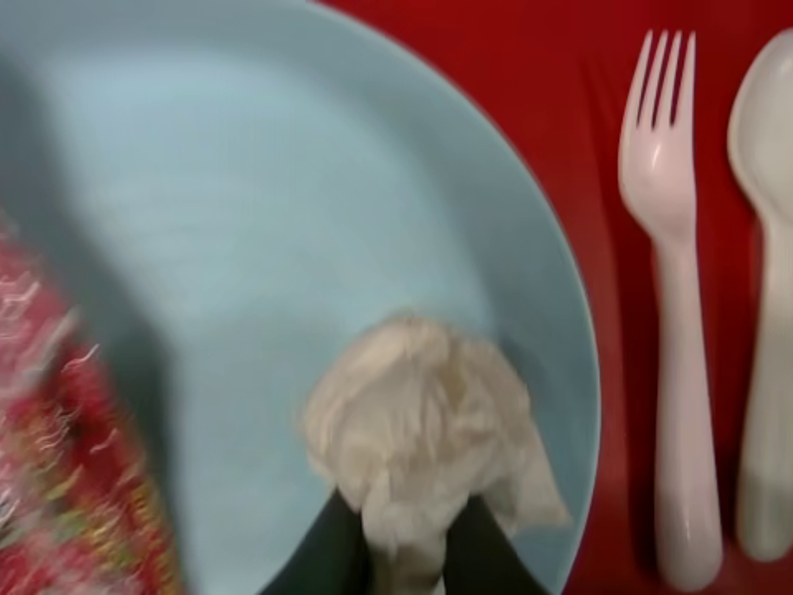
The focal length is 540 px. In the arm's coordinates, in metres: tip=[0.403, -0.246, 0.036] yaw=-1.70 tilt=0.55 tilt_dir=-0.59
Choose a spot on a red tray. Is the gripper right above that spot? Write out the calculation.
Red tray: pixel (537, 55)
Where the gripper would land: (408, 488)
Gap right in the picture ~ 0.044 m
Gap up in the picture ~ 0.101 m
Picture right, in the arm's axes = (cos(yaw), sin(yaw)) = (cos(-1.70), sin(-1.70)) = (-0.129, -0.992)
Picture up, in the arm's axes = (-sin(yaw), cos(yaw)) = (0.992, -0.129)
Move = gap right * picture right + gap up * picture up = 0.044 * (-0.129, -0.992) + 0.101 * (0.992, -0.129) = (0.095, -0.057) m
New position = tip + move = (0.403, -0.246) + (0.095, -0.057) = (0.498, -0.303) m
Distance to move = sqrt(0.095**2 + (-0.057)**2) = 0.111 m
Lined up (within 0.02 m)? 0.111 >= 0.02, so no
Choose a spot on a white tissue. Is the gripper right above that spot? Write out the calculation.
White tissue: pixel (420, 430)
Where the gripper would land: (408, 488)
Gap right in the picture ~ 0.001 m
Gap up in the picture ~ 0.011 m
Picture right, in the arm's axes = (cos(yaw), sin(yaw)) = (cos(-1.70), sin(-1.70)) = (-0.129, -0.992)
Picture up, in the arm's axes = (-sin(yaw), cos(yaw)) = (0.992, -0.129)
Move = gap right * picture right + gap up * picture up = 0.001 * (-0.129, -0.992) + 0.011 * (0.992, -0.129) = (0.011, -0.002) m
New position = tip + move = (0.403, -0.246) + (0.011, -0.002) = (0.414, -0.248) m
Distance to move = sqrt(0.011**2 + (-0.002)**2) = 0.011 m
Lined up (within 0.02 m)? 0.011 < 0.02, so yes
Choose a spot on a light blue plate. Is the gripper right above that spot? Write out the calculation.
Light blue plate: pixel (263, 189)
Where the gripper would land: (408, 488)
Gap right in the picture ~ -0.026 m
Gap up in the picture ~ 0.059 m
Picture right, in the arm's axes = (cos(yaw), sin(yaw)) = (cos(-1.70), sin(-1.70)) = (-0.129, -0.992)
Picture up, in the arm's axes = (-sin(yaw), cos(yaw)) = (0.992, -0.129)
Move = gap right * picture right + gap up * picture up = -0.026 * (-0.129, -0.992) + 0.059 * (0.992, -0.129) = (0.062, 0.018) m
New position = tip + move = (0.403, -0.246) + (0.062, 0.018) = (0.465, -0.228) m
Distance to move = sqrt(0.062**2 + 0.018**2) = 0.065 m
Lined up (within 0.02 m)? 0.065 >= 0.02, so no
